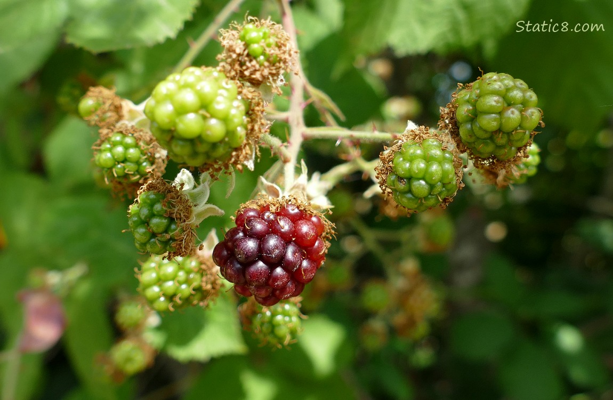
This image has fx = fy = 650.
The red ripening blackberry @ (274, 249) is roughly 1.8 cm across.
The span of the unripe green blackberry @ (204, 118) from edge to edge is 1.8 cm.
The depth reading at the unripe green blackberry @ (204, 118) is 9.8 cm.
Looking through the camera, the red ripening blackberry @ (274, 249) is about 10.3 cm away.
